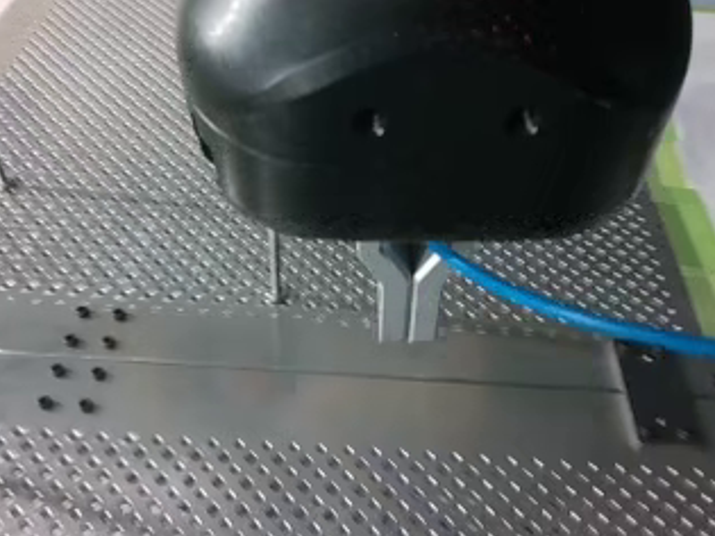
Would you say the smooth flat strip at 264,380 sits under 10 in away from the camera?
nope
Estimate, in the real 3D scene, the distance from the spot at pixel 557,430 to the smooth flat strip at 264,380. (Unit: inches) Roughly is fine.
around 9 in
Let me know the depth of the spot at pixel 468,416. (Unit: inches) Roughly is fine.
around 21 in
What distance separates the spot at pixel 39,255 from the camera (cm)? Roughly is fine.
around 62 cm
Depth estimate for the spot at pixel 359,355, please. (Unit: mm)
around 566 mm
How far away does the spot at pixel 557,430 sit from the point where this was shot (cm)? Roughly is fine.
around 53 cm
